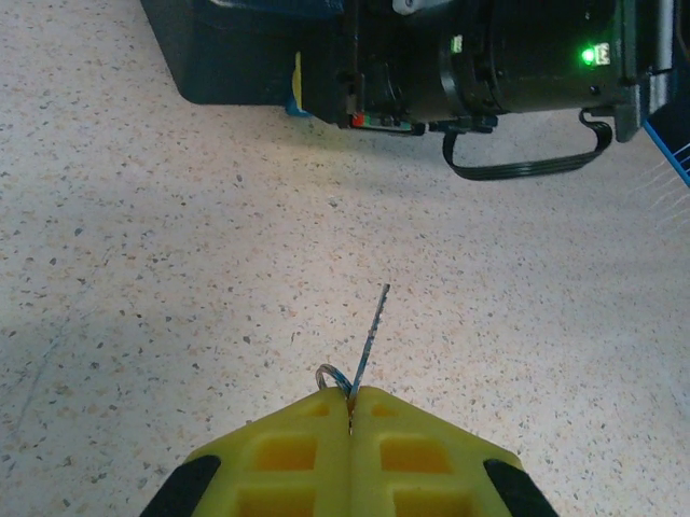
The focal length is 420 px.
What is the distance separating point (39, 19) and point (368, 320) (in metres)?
0.273

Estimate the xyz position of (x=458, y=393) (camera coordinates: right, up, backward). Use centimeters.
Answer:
(6.9, -8.2, -25.3)

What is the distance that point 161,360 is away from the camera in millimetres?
190

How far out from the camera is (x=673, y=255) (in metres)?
0.490

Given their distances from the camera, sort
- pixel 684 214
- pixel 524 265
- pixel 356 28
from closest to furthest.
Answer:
1. pixel 356 28
2. pixel 524 265
3. pixel 684 214

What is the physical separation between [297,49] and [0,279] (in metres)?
0.207

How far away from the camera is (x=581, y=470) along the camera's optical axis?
266mm

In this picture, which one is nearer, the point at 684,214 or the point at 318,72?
the point at 318,72

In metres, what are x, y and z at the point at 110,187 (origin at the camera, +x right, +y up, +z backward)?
(-0.125, 0.037, -0.221)

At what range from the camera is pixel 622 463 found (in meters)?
0.284

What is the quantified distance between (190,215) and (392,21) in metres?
0.149

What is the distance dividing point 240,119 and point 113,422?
204 mm

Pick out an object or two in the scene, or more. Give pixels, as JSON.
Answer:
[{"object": "key", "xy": [370, 334]}]

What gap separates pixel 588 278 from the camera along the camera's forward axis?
0.383 meters

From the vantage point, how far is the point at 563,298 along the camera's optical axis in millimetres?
350

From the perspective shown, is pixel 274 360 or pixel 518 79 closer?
pixel 518 79

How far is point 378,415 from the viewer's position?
80 mm

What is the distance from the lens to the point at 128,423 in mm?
172
